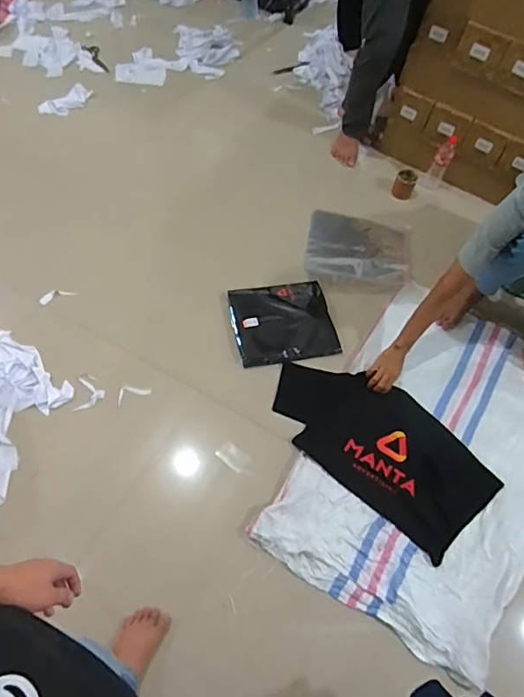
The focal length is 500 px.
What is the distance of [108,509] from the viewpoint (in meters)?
1.367

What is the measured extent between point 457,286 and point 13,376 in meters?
1.330

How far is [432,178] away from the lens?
203.2 cm

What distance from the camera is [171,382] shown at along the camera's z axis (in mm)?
1550

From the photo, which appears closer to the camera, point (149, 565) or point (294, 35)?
point (149, 565)

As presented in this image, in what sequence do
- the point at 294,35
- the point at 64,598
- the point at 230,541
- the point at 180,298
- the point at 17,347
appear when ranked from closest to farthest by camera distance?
1. the point at 64,598
2. the point at 230,541
3. the point at 17,347
4. the point at 180,298
5. the point at 294,35

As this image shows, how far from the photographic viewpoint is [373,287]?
5.895 ft

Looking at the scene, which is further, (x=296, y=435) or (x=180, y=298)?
(x=180, y=298)

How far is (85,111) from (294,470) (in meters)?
1.785

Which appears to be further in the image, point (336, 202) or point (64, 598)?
point (336, 202)

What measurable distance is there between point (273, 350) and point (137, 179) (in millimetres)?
879

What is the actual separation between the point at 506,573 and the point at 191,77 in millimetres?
2292

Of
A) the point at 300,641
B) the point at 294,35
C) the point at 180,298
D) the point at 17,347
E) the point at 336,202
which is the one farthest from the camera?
the point at 294,35

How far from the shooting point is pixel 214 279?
68.71 inches

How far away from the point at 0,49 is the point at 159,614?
2469 mm

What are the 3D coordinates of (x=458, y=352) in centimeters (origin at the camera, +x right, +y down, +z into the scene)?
(66.5, 1.3, 170.3)

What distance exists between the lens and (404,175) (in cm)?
199.9

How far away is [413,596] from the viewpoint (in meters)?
1.282

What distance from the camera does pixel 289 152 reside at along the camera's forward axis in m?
2.051

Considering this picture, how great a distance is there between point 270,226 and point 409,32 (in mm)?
778

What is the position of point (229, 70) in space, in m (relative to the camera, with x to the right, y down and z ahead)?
(-0.152, -1.312, 2.371)

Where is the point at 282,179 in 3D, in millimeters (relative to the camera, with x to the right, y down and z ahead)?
(81, -657, 1959)

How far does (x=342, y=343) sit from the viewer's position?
5.397 feet
